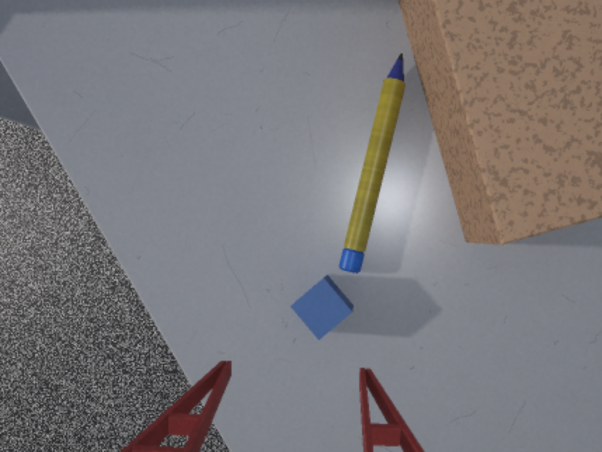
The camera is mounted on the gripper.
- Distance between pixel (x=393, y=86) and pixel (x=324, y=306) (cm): 10.0
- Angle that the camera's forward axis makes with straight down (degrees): 8
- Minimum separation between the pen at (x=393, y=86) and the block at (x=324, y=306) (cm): 0.7
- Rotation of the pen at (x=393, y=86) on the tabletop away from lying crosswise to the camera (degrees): 76
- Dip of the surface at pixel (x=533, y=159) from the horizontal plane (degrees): 0
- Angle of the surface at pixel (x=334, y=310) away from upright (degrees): 90
